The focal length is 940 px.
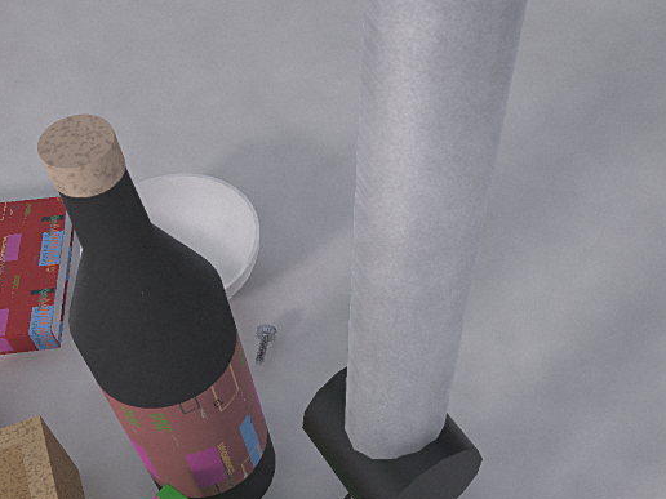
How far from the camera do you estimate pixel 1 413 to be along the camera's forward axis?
663mm

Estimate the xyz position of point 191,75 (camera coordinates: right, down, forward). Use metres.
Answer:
(-0.125, -0.156, 0.862)

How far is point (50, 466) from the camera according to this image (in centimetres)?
55.1

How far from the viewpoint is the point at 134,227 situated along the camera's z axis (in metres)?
0.416

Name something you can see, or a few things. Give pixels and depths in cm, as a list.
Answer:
- bottle [158,332]: 44.5 cm
- bolt [265,337]: 66.9 cm

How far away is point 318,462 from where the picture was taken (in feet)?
2.024

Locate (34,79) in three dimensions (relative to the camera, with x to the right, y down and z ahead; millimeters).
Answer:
(-265, -152, 874)

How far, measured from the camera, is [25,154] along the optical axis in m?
0.816

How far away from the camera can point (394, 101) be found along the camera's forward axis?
27.6 cm

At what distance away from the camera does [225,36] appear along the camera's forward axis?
892mm

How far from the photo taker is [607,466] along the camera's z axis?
1.951ft

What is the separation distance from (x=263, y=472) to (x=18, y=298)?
23.2 centimetres
